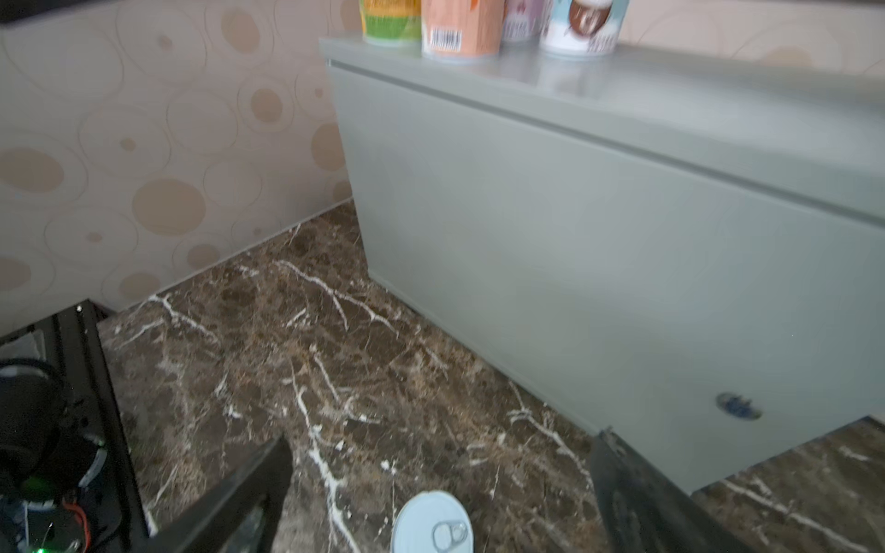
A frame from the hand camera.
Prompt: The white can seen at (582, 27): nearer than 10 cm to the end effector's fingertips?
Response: No

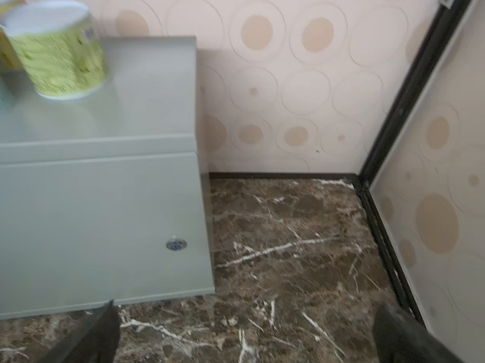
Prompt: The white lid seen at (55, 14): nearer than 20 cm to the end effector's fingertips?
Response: No

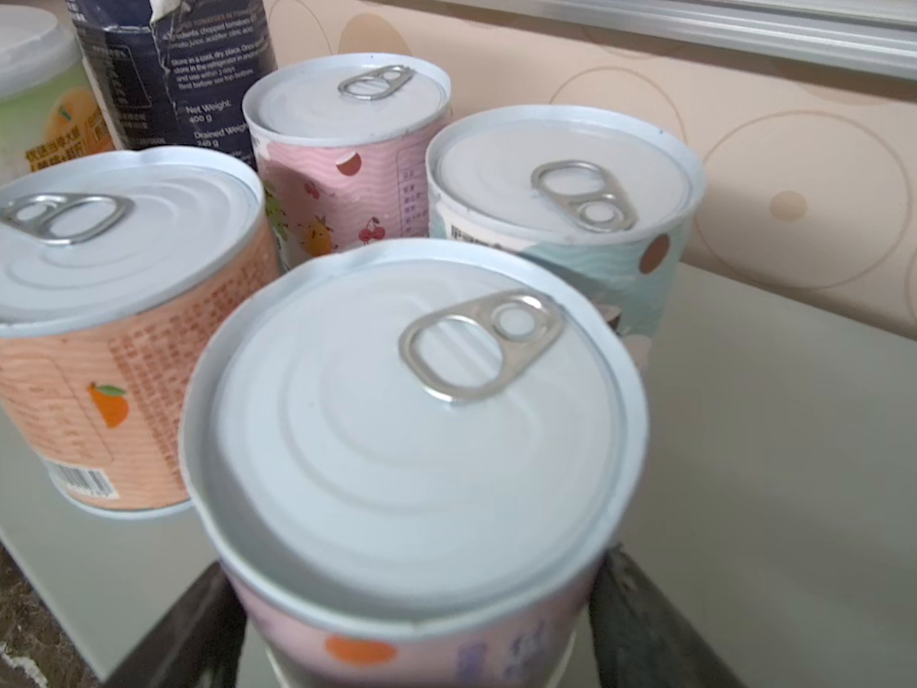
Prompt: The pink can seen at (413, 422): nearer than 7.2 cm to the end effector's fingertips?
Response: Yes

